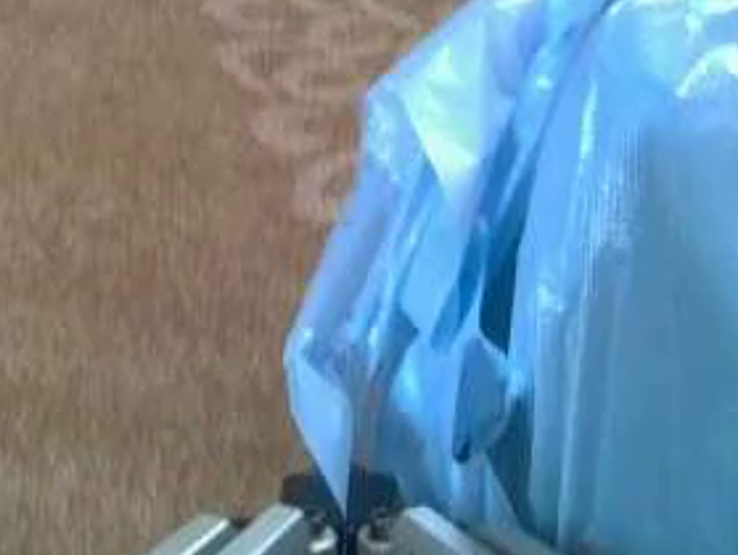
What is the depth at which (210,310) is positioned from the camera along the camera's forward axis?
16.84 inches

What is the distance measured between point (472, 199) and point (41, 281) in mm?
298

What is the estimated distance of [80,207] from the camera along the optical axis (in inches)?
17.29

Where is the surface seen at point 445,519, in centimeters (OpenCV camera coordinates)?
(1.4, 3.5, 17.2)

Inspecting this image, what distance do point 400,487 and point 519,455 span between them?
0.101ft

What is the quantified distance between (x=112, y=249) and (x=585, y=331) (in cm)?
33.1

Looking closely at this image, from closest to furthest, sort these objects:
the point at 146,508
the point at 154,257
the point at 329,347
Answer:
the point at 329,347 < the point at 146,508 < the point at 154,257

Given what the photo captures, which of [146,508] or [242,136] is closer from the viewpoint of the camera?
[146,508]

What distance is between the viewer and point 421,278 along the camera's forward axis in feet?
0.592

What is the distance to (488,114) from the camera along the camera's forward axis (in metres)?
0.181

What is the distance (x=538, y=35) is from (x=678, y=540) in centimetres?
8.2

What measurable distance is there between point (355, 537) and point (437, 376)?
0.093 ft

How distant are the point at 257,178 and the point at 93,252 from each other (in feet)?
0.325

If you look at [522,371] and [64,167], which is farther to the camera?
[64,167]

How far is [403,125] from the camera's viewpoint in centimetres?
19.1

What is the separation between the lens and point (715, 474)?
13.7 cm

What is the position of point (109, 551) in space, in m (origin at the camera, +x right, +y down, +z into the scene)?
(-0.108, 0.085, 0.355)

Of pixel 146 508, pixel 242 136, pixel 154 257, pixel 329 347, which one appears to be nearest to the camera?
pixel 329 347

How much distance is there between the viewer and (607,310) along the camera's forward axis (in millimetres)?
144

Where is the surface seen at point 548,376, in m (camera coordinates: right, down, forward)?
(0.030, 0.012, 0.152)

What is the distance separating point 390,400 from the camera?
185mm

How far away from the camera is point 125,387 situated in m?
0.394
